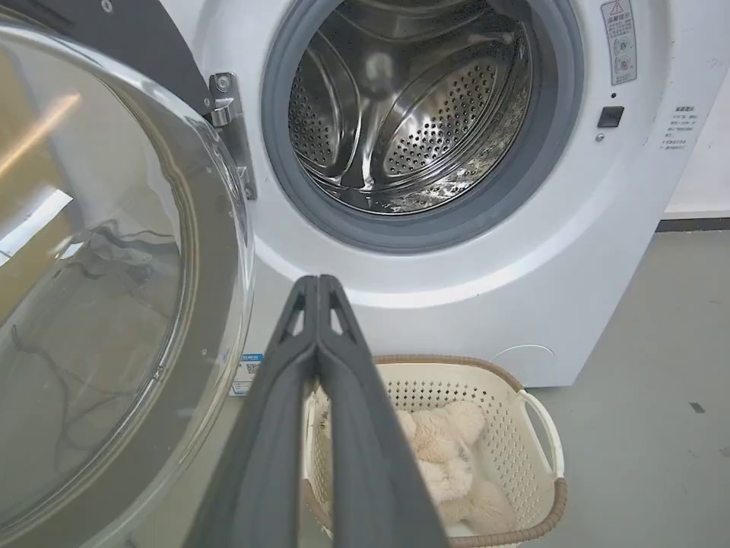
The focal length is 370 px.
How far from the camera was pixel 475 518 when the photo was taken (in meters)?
0.494

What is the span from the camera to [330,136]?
0.764 metres

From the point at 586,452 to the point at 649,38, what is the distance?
0.569m

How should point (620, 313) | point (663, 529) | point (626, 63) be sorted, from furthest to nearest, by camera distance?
1. point (620, 313)
2. point (663, 529)
3. point (626, 63)

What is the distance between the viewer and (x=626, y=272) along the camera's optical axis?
524 mm

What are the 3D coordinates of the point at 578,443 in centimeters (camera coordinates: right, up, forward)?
(33.9, -27.1, 63.0)

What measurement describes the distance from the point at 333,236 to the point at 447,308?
194 mm

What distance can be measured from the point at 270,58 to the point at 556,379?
64.9 cm

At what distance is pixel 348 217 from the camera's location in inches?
18.81

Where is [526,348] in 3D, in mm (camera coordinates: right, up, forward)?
(247, -115, 606)

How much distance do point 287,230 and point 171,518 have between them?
0.448 m

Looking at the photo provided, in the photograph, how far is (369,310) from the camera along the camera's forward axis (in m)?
0.536

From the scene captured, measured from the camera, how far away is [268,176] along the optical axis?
0.425m

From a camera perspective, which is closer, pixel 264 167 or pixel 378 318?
pixel 264 167

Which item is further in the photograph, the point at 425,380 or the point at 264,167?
the point at 425,380

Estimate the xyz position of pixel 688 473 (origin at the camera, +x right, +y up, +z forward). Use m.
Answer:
(0.485, -0.299, 0.590)

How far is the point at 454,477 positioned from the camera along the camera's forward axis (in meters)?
0.446

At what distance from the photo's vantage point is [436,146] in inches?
29.34

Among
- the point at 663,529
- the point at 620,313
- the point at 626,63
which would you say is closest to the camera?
the point at 626,63

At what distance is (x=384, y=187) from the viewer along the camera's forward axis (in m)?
0.820

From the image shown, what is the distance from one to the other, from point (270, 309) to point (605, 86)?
469 mm

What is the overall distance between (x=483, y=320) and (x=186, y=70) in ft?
1.577
